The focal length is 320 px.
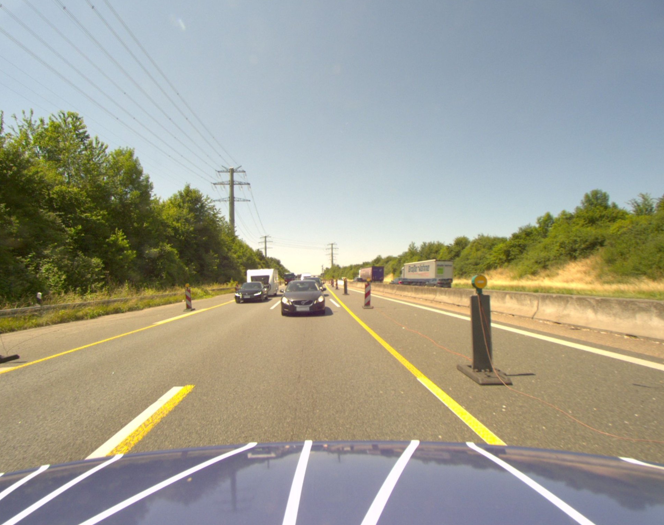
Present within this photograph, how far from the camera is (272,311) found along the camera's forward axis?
15.5 meters

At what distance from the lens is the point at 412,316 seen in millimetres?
12487

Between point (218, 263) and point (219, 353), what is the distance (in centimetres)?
4131

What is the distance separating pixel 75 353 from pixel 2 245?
43.3 feet

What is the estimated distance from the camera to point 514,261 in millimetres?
49752

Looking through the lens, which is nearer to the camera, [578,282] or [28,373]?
[28,373]

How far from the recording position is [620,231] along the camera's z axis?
35.2m

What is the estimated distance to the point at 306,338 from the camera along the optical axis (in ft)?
27.7

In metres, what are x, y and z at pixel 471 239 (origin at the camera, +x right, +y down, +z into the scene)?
(29.37, -4.56, 70.60)

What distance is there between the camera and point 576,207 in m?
51.0

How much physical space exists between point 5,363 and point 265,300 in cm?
1777

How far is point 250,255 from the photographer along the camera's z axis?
63401 millimetres

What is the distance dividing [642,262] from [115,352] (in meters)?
38.5

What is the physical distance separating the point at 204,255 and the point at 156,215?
37.0 feet

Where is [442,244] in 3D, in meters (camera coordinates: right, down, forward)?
(26.68, -4.16, 80.97)

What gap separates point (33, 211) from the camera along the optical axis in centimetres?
1865

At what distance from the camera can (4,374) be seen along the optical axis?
5577 mm

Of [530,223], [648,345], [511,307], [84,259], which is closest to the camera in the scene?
[648,345]

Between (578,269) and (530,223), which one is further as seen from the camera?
(530,223)

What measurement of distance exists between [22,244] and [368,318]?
64.8 ft

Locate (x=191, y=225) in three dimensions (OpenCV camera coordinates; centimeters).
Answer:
(-1904, -481, 4118)

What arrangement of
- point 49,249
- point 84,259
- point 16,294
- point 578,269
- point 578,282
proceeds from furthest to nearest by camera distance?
point 578,269, point 578,282, point 84,259, point 49,249, point 16,294
